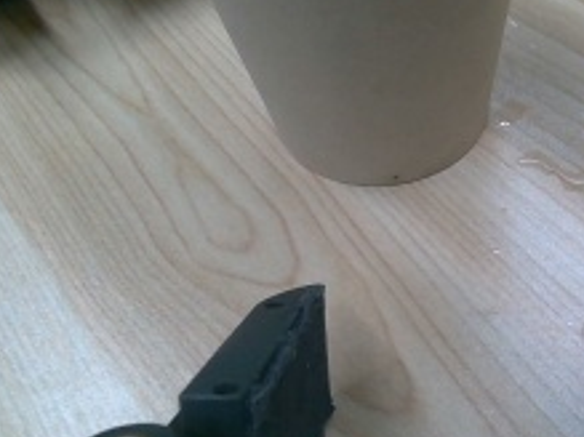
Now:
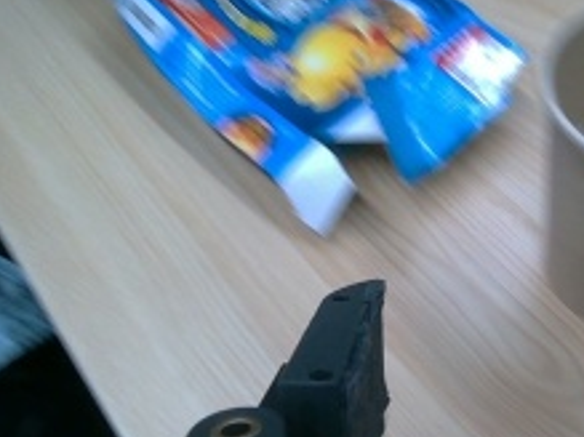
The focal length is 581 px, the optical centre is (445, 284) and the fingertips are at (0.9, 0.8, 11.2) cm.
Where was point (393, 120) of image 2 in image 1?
out of view
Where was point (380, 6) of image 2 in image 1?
out of view
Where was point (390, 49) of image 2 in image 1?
out of view
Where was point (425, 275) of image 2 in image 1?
[99, 116]
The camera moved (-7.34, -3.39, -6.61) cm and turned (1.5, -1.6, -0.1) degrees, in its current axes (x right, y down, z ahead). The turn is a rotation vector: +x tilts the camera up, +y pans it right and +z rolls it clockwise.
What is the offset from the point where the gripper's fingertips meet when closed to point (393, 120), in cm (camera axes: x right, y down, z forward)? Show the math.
In image 1: out of view, so can't triangulate
Depth ≈ 22.0 cm
Right of the camera = (x - centre x) * depth / focal length = (393 - 445) * 22.0 / 581 = -2.0 cm
Down from the camera = (y - centre y) * depth / focal length = (120 - 284) * 22.0 / 581 = -6.2 cm
From the fingertips = (right, down, depth) - fingertips = (-2.0, -6.2, 22.0) - (0.9, 0.8, 11.2) = (-2.9, -7.0, 10.8) cm
Would closing now pinch that exact spot? no
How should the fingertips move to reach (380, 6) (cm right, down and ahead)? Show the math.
In image 1: out of view, so can't triangulate
Depth ≈ 24.9 cm
Right of the camera = (x - centre x) * depth / focal length = (380 - 445) * 24.9 / 581 = -2.8 cm
Down from the camera = (y - centre y) * depth / focal length = (6 - 284) * 24.9 / 581 = -11.9 cm
From the fingertips = (right, down, depth) - fingertips = (-2.8, -11.9, 24.9) - (0.9, 0.8, 11.2) = (-3.7, -12.7, 13.7) cm
Would closing now pinch that exact spot? no
